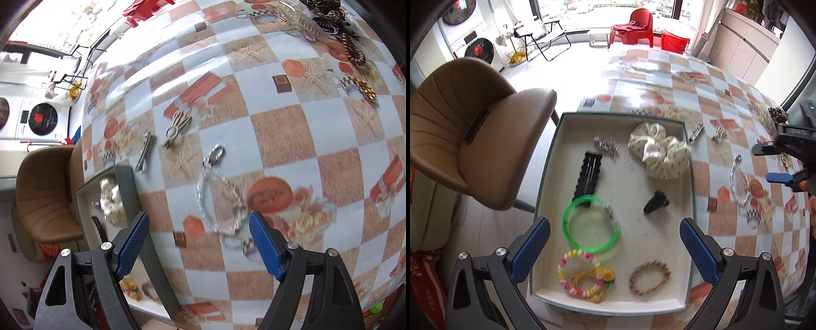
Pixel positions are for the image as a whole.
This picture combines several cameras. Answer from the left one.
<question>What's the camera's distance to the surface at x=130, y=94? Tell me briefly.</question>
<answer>I'd say 24.6 cm.</answer>
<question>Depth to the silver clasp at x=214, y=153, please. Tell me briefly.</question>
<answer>I'd say 18.5 cm.</answer>
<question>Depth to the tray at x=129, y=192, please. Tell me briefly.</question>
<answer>22.5 cm or so.</answer>
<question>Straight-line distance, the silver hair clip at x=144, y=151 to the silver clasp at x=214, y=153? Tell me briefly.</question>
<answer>The distance is about 10.8 cm.</answer>
